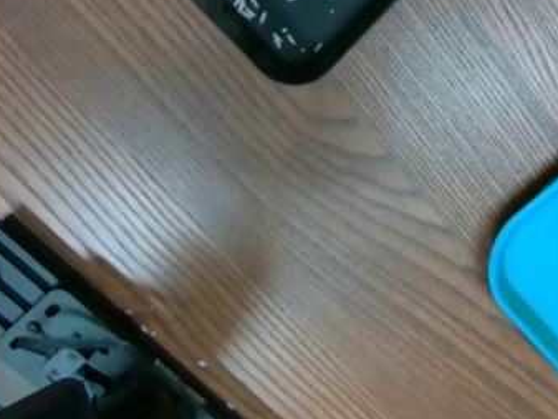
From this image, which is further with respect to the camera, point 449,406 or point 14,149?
point 449,406

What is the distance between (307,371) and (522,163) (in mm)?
208

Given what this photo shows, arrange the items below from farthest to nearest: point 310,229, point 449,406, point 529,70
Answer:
point 449,406 > point 310,229 > point 529,70

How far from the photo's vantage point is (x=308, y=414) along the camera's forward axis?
399 millimetres

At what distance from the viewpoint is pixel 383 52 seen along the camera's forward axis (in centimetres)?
31.4

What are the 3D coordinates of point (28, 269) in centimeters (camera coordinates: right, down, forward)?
(-15.7, 3.8, 36.4)

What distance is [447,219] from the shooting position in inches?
13.41

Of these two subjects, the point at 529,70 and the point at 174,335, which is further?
the point at 174,335

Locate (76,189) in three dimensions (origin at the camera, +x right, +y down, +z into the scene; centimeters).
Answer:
(-12.7, -1.2, 36.3)

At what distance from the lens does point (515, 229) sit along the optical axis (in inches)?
13.06

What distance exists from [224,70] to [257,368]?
0.681ft

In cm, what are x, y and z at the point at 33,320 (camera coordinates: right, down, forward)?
(-15.1, 7.0, 35.6)

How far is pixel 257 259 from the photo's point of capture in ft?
1.194

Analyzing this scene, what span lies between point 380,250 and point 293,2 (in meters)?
0.162

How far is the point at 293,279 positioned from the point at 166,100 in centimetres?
14.0

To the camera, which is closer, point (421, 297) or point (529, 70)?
point (529, 70)

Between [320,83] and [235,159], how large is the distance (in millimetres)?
71

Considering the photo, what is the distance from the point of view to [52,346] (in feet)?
1.183

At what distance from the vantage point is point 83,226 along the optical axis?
0.370 m

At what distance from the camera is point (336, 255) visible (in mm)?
357

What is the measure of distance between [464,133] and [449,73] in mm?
38

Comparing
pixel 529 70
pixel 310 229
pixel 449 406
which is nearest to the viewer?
pixel 529 70

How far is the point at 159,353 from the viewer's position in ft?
1.296
